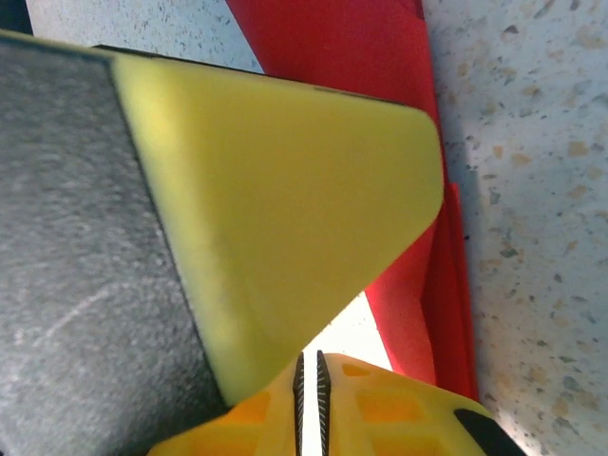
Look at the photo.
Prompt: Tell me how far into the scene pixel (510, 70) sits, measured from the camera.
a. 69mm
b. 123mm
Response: a

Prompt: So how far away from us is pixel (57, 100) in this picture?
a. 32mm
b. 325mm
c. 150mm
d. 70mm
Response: a

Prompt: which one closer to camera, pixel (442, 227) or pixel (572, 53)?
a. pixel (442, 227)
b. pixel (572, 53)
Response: b

